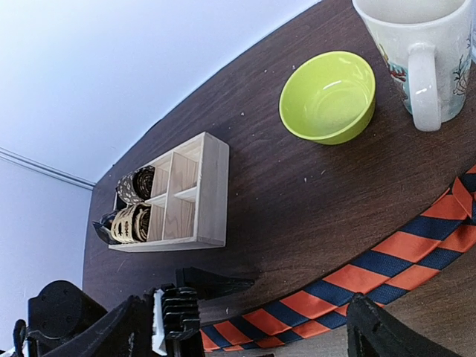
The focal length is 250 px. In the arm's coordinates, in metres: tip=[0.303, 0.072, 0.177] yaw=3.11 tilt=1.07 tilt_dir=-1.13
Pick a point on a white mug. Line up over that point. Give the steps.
White mug: pixel (422, 36)
Where the gripper would land: (359, 294)
Error right in the image ~ 0.115 m
Error up in the image ~ 0.129 m
Image right, in the arm's axes = (cos(yaw), sin(yaw)) = (cos(3.11), sin(3.11)) = (-1.000, 0.032)
Image up, in the arm's axes = (-sin(yaw), cos(yaw)) = (-0.032, -1.000)
Move = error right * image right + error up * image up = 0.115 * (-1.000, 0.032) + 0.129 * (-0.032, -1.000) = (-0.119, -0.125) m
Goal = tip + move = (0.303, 0.072) + (-0.119, -0.125) = (0.184, -0.053) m
Length of the move = sqrt((-0.119)**2 + (-0.125)**2) = 0.173 m
Already lined up (within 0.02 m)? 0.173 >= 0.02, so no
